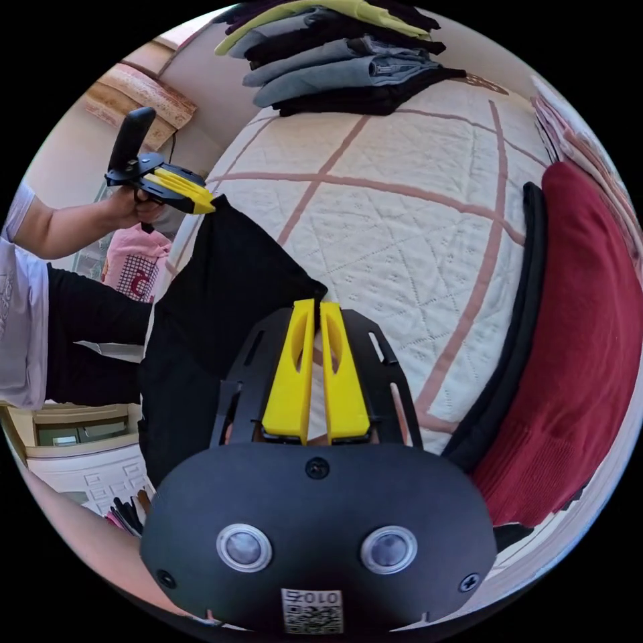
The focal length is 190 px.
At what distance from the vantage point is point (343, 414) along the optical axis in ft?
0.21

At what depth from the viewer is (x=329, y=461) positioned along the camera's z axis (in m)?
0.05

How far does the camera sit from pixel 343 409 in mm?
67

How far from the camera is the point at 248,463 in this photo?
4.4 cm

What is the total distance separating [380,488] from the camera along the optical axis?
0.130ft

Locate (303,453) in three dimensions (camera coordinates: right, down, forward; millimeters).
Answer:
(-6, 36, 47)

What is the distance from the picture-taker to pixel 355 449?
0.159 ft

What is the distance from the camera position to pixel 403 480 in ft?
0.13

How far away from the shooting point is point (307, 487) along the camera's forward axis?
0.133ft

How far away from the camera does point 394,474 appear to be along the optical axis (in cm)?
4.2
